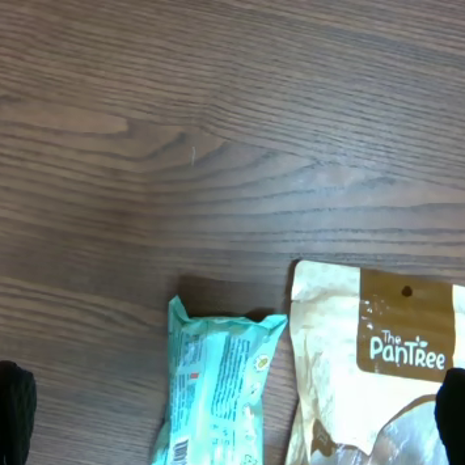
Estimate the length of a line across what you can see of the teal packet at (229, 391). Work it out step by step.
Real size ≈ 6.1 cm
Edges: (169, 384), (263, 396)
Apparent size = √((263 − 169)² + (396 − 384)²) = 95 px
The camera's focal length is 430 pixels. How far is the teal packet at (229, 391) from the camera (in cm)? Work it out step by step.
Depth = focal length × real size ÷ apparent size = 430 × 6.1 ÷ 95 = 27.6 cm
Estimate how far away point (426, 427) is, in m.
0.271
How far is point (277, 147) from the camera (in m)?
0.291
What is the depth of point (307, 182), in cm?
29.3
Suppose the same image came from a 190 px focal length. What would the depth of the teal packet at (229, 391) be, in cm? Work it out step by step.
Depth = focal length × real size ÷ apparent size = 190 × 6.1 ÷ 95 = 12.2 cm
